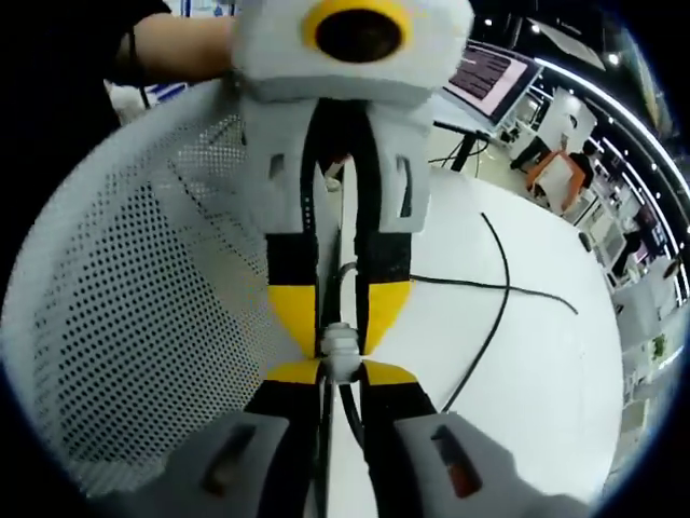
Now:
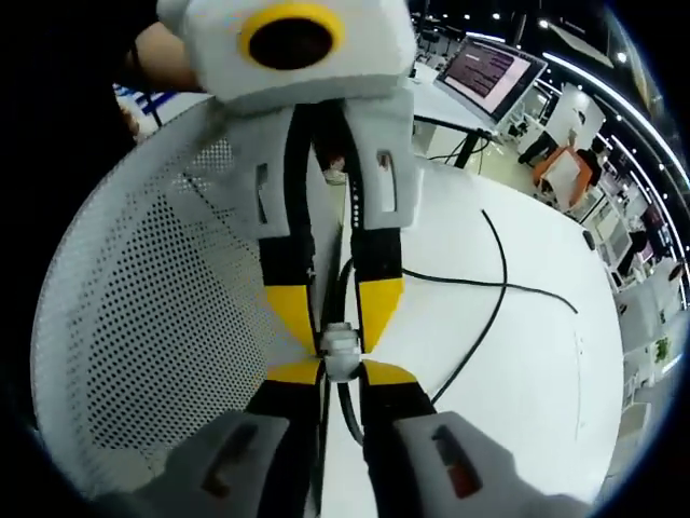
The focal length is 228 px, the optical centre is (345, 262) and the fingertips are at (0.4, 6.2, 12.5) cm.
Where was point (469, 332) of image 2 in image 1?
[474, 336]
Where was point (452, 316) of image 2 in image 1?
[456, 319]
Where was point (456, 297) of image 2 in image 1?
[458, 298]
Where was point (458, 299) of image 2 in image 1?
[460, 301]
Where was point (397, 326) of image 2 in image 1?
[399, 327]
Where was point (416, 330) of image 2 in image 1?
[421, 334]
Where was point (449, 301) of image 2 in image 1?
[451, 303]
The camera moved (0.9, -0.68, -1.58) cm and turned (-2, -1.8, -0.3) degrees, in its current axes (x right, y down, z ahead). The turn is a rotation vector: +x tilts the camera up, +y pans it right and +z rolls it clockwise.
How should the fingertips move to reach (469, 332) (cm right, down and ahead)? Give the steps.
Same point in image 1: (474, 336)
Lens distortion: too large to triangulate
Depth by eye ≈ 28.6 cm
Right of the camera ≈ 18.0 cm
Down from the camera ≈ 10.3 cm
From the fingertips = (right, down, depth) - fingertips = (18.0, 10.3, 28.6) - (0.4, 6.2, 12.5) = (17.6, 4.1, 16.1) cm
Would the fingertips close on that exact spot? no
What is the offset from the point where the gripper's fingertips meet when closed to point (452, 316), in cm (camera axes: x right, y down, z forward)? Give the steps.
Same point in image 1: (456, 319)
Lens distortion: too large to triangulate
Depth by eye ≈ 29.6 cm
Right of the camera ≈ 15.3 cm
Down from the camera ≈ 7.9 cm
From the fingertips = (right, down, depth) - fingertips = (15.3, 7.9, 29.6) - (0.4, 6.2, 12.5) = (14.9, 1.7, 17.1) cm
Would the fingertips close on that exact spot? no
